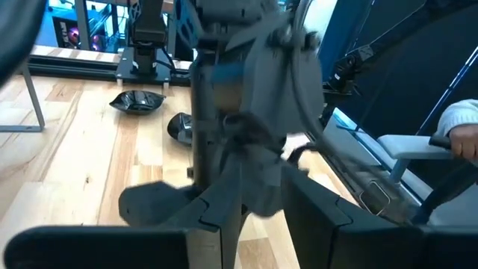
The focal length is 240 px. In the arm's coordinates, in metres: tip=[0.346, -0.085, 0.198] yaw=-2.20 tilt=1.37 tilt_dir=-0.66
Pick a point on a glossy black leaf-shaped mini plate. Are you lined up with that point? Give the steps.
Glossy black leaf-shaped mini plate: pixel (137, 101)
Spot straight below the gripper: below the picture
Gap right in the picture ≈ -0.196 m
Gap up in the picture ≈ 0.359 m
Picture right, in the arm's axes = (cos(yaw), sin(yaw)) = (cos(-2.20), sin(-2.20)) = (-0.589, -0.808)
Picture up, in the arm's axes = (-sin(yaw), cos(yaw)) = (0.808, -0.589)
Move = gap right × picture right + gap up × picture up = -0.196 × (-0.589, -0.808) + 0.359 × (0.808, -0.589) = (0.406, -0.053) m
Target = tip + move = (0.346, -0.085) + (0.406, -0.053) = (0.752, -0.138) m
Distance to move = √(0.406² + (-0.053)²) = 0.409 m
Lined up (within 0.02 m)? 0.409 ≥ 0.02, so no
